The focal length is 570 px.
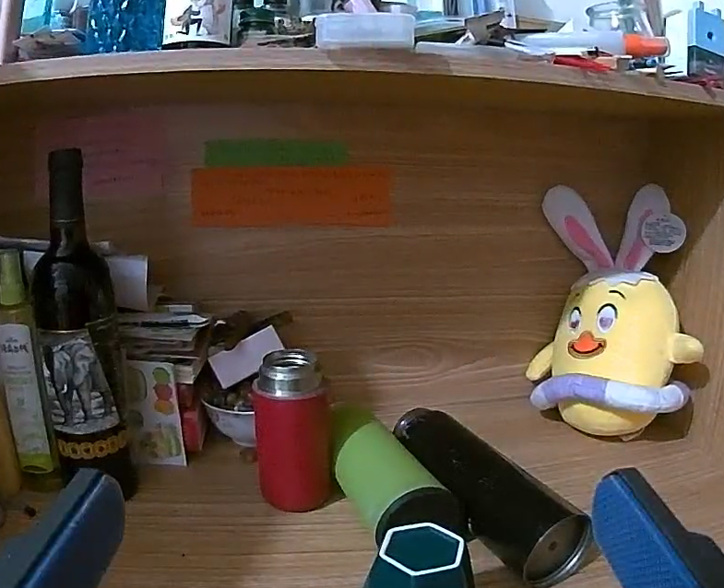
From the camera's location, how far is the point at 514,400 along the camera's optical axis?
67.9cm

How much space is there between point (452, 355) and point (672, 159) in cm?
35.3

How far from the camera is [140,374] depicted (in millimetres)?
486

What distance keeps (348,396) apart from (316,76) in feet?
1.246

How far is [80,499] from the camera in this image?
8.9 centimetres

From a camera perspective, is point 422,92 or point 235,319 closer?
point 422,92

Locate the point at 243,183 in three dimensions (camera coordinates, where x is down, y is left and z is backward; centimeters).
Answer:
(-11.6, 12.4, -57.7)

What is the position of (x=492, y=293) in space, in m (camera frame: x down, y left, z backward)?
(-0.001, -0.153, -0.647)

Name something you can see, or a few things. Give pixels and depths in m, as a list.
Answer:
- green flask (384, 478): 0.397 m
- yellow chick plush (614, 354): 0.526 m
- black flask (490, 498): 0.381 m
- red thermos (290, 445): 0.427 m

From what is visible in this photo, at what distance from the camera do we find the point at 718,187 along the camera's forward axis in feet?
1.629

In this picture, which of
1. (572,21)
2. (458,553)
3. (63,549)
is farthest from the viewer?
(572,21)

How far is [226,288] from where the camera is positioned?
600 mm

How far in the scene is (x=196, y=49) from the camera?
1.108 feet

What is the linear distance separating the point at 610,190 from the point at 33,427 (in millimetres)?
672

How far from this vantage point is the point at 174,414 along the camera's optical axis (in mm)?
498

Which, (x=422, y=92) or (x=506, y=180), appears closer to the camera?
(x=422, y=92)

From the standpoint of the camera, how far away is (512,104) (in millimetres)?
527

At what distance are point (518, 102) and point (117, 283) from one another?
1.339 feet
